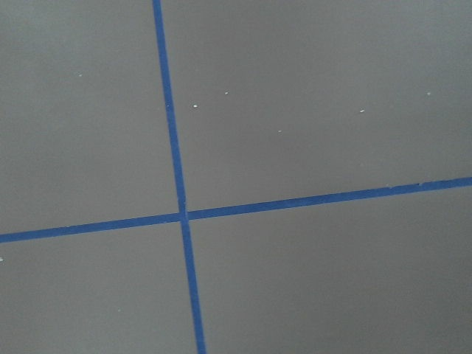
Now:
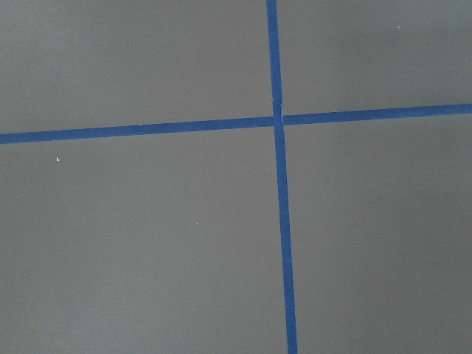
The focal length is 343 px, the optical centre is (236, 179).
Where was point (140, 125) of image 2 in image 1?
[68, 226]
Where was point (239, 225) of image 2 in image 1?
[154, 310]
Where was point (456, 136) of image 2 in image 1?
[340, 221]
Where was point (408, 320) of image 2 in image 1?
out of view
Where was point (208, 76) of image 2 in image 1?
[123, 181]
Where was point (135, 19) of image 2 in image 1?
[62, 138]
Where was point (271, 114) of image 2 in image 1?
[177, 211]
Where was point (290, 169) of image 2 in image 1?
[196, 258]
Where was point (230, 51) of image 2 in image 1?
[140, 159]
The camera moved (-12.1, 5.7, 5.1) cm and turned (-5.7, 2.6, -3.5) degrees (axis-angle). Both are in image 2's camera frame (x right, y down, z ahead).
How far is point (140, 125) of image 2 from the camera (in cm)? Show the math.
Match in image 1: (68, 226)
Lens distortion: small
Corrected for the turn = (68, 226) rotated by (5.7, -2.6, 3.5) degrees = (48, 181)
Shift in x = 48 - 140 = -92 px
Pixels from centre = 48 - 236 = -188 px
Depth = (focal length * move right - pixels from centre * move ahead) / shift = (343 * (-12.1) - (-188) * 5.1) / (-92) = (-4150.3 - (-958.8)) / (-92) = -3191.5 / (-92) = 34.7 cm
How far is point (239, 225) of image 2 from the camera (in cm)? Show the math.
Match in image 1: (154, 310)
Lens distortion: small
Corrected for the turn = (154, 310) rotated by (5.7, -2.6, 3.5) degrees = (134, 268)
Shift in x = 134 - 239 = -105 px
Pixels from centre = 134 - 236 = -102 px
Depth = (focal length * move right - pixels from centre * move ahead) / shift = (343 * (-12.1) - (-102) * 5.1) / (-105) = (-4150.3 - (-520.2)) / (-105) = -3630.1 / (-105) = 34.6 cm
